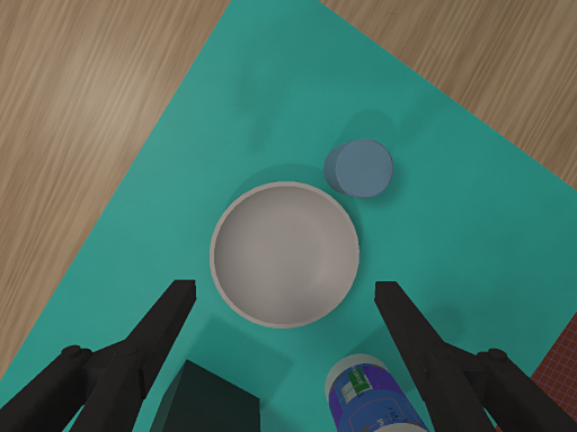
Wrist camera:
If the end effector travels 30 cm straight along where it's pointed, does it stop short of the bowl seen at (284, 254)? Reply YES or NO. NO
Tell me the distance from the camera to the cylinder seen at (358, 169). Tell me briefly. Its depth is about 23.4 cm.
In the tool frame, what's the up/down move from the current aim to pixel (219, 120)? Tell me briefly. You need 6.8 cm up.
